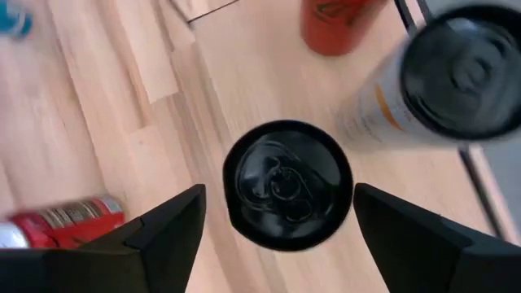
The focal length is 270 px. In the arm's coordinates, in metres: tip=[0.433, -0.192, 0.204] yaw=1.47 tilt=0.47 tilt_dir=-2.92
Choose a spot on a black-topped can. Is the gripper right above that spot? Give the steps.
Black-topped can: pixel (287, 185)
Spot straight below the gripper: (284, 192)
Gap right in the image ~ 0.002 m
Gap up in the image ~ 0.003 m
Image right, in the arm's axes = (cos(yaw), sin(yaw)) = (cos(1.47), sin(1.47)) = (0.101, 0.995)
Image up, in the arm's axes = (-sin(yaw), cos(yaw)) = (-0.995, 0.101)
Move = gap right * image right + gap up * image up = 0.002 * (0.101, 0.995) + 0.003 * (-0.995, 0.101) = (-0.003, 0.002) m
New position = tip + move = (0.433, -0.192) + (-0.003, 0.002) = (0.430, -0.190) m
Distance to move = sqrt((-0.003)**2 + 0.002**2) = 0.004 m
Lined up (within 0.02 m)? 0.004 < 0.02, so yes
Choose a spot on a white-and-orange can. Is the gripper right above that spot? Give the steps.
White-and-orange can: pixel (465, 69)
Spot straight below the gripper: (284, 192)
Gap right in the image ~ 0.070 m
Gap up in the image ~ 0.048 m
Image right, in the arm's axes = (cos(yaw), sin(yaw)) = (cos(1.47), sin(1.47)) = (0.101, 0.995)
Image up, in the arm's axes = (-sin(yaw), cos(yaw)) = (-0.995, 0.101)
Move = gap right * image right + gap up * image up = 0.070 * (0.101, 0.995) + 0.048 * (-0.995, 0.101) = (-0.041, 0.074) m
New position = tip + move = (0.433, -0.192) + (-0.041, 0.074) = (0.392, -0.118) m
Distance to move = sqrt((-0.041)**2 + 0.074**2) = 0.085 m
Lined up (within 0.02 m)? 0.085 >= 0.02, so no
